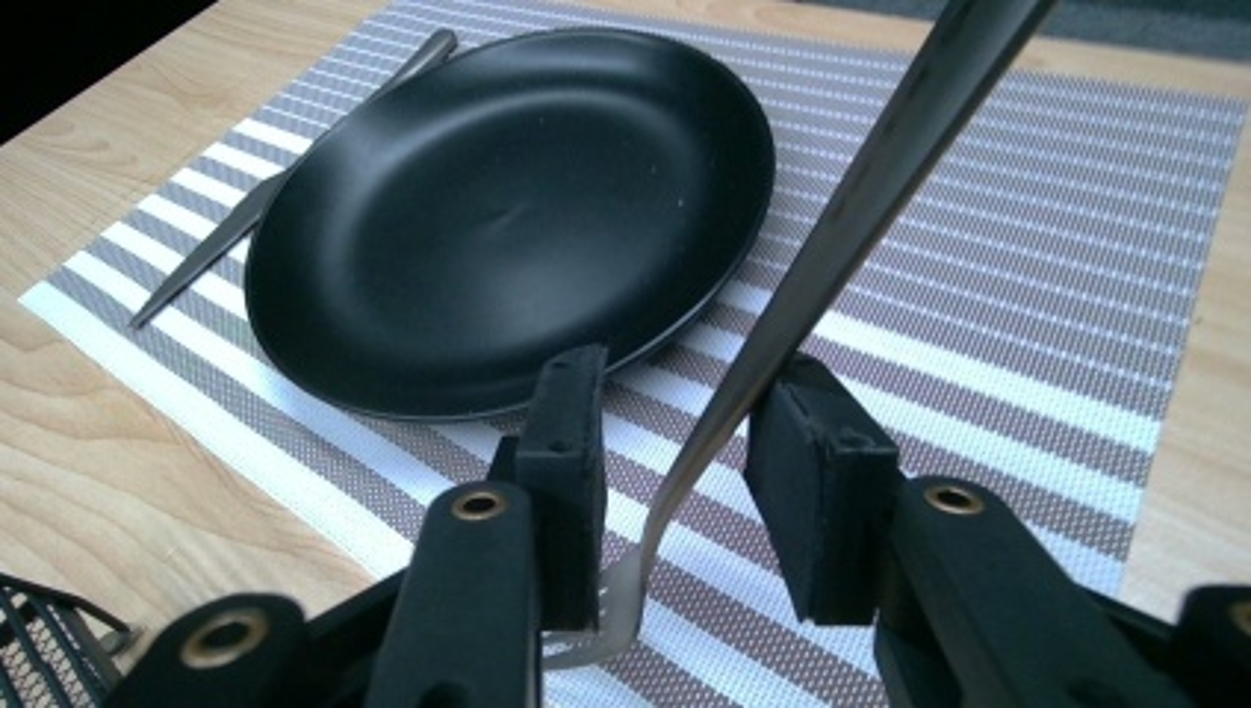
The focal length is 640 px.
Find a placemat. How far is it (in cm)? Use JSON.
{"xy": [1001, 331], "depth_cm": 20.3}
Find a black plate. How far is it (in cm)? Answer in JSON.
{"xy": [514, 219], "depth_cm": 26.5}
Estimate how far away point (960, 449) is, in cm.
18.5
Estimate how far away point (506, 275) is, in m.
0.249
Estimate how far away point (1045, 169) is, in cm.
23.5
